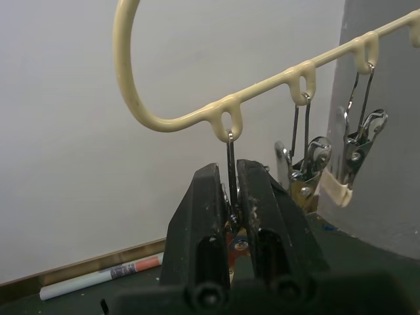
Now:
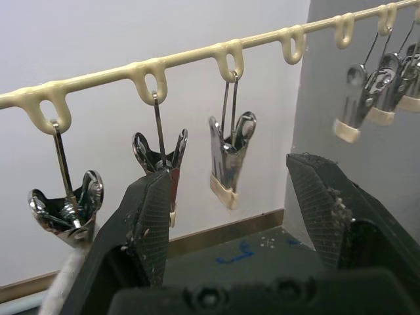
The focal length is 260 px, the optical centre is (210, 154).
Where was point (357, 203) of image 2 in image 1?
on the gripper
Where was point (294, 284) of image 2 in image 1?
on the gripper
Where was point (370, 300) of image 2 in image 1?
on the gripper
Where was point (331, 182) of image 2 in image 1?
on the gripper
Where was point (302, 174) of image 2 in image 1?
on the gripper
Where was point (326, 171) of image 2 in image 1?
on the gripper
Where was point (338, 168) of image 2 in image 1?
on the gripper
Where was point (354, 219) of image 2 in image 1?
on the gripper
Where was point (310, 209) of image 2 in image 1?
on the gripper
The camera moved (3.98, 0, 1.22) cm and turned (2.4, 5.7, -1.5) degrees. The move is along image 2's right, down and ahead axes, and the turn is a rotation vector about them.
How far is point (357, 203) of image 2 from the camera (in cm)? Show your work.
Match in image 1: it moves with the camera, so can't triangulate
Depth ≈ 6.8 cm
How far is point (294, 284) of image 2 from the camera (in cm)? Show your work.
Match in image 1: it moves with the camera, so can't triangulate
Depth ≈ 5.4 cm
